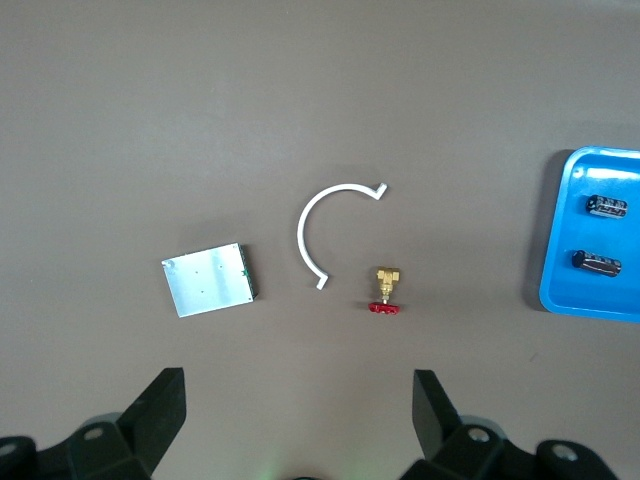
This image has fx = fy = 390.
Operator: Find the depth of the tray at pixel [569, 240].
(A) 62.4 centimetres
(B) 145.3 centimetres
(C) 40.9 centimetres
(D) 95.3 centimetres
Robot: A
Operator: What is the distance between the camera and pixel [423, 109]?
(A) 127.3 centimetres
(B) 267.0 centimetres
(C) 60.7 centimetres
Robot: C
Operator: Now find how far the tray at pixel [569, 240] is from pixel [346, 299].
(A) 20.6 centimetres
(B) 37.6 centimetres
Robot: B
